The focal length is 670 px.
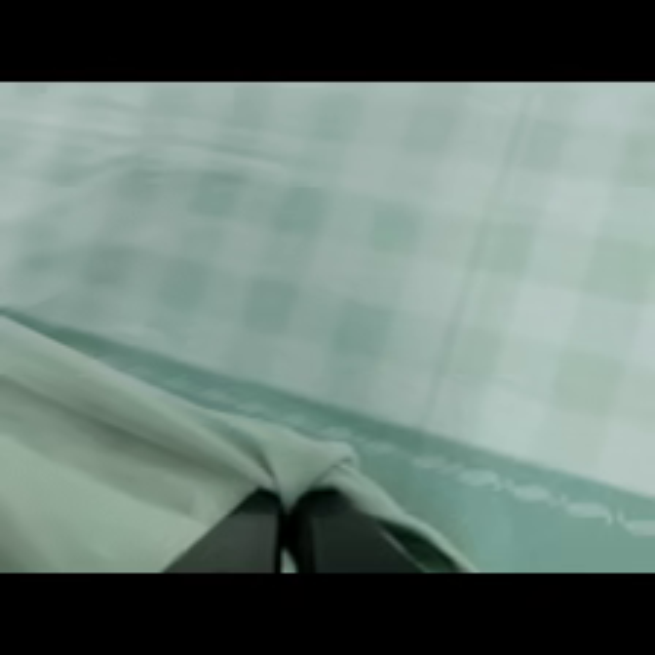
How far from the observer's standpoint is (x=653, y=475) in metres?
0.430

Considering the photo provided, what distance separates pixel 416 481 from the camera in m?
0.477

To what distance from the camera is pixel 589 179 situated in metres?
0.476

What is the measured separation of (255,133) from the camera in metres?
0.563

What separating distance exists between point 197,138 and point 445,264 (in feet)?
0.798

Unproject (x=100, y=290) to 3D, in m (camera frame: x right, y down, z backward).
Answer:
(-0.158, -0.063, -0.577)

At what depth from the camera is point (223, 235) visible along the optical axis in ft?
1.829

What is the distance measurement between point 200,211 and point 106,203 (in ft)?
0.301

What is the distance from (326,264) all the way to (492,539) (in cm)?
23.6

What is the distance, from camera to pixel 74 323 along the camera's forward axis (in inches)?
22.72

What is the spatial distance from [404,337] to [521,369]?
85mm

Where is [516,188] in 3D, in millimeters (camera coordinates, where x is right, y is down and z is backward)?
(169, -128, -490)

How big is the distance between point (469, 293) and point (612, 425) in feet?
0.428

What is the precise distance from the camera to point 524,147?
0.495 m

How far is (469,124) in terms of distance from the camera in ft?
1.677

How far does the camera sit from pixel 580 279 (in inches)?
18.28

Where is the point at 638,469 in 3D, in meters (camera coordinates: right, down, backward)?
(0.228, 0.068, -0.432)

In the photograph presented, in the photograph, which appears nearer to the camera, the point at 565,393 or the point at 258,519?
the point at 258,519

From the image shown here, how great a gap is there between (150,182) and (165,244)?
2.32 inches

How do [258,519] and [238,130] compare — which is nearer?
[258,519]
